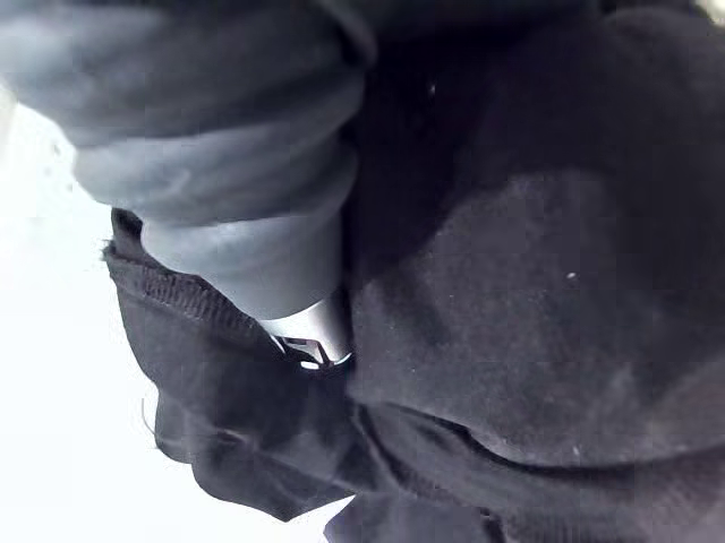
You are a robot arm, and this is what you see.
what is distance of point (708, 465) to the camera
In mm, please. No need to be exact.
~64 mm

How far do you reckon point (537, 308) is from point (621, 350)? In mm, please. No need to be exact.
~18 mm

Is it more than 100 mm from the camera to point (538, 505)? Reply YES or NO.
NO

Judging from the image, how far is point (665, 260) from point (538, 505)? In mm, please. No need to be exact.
~58 mm

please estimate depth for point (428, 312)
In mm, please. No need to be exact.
~68 mm

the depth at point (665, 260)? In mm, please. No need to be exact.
~64 mm

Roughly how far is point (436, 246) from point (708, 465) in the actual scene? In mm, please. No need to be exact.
~68 mm

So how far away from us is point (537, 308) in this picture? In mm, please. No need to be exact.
~65 mm

